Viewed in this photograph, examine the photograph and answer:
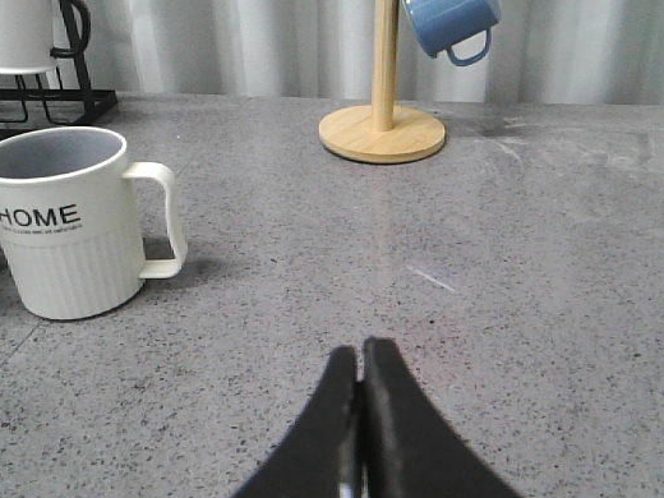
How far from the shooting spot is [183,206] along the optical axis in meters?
0.52

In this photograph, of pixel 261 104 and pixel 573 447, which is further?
pixel 261 104

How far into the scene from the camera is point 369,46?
0.71 meters

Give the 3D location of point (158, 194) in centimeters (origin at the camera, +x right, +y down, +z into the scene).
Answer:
(-14.5, -4.6, 53.5)

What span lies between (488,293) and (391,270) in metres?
0.07

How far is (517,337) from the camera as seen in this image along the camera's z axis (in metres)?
0.36

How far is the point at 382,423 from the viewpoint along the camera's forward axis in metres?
0.09

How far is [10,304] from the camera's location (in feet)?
1.33

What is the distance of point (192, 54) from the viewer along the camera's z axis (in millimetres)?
771

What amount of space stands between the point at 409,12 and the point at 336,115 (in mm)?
157

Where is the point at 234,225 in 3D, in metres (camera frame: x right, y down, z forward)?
(-0.075, -0.018, 0.486)

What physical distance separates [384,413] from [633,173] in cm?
53.5

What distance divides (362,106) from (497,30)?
0.617 feet

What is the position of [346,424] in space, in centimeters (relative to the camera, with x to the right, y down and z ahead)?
(0.2, 2.4, 8.6)

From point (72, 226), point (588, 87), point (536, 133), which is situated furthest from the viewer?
point (588, 87)

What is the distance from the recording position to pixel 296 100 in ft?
2.44

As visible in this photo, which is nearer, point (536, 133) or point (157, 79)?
point (536, 133)

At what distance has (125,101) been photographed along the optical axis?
0.75 m

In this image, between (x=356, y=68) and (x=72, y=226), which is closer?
(x=72, y=226)

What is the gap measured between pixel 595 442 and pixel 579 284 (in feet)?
0.44

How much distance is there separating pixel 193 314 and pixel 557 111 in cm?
48.8

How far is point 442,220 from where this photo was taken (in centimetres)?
48.4

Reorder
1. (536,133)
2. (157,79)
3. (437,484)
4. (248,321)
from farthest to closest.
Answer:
(157,79) → (536,133) → (248,321) → (437,484)
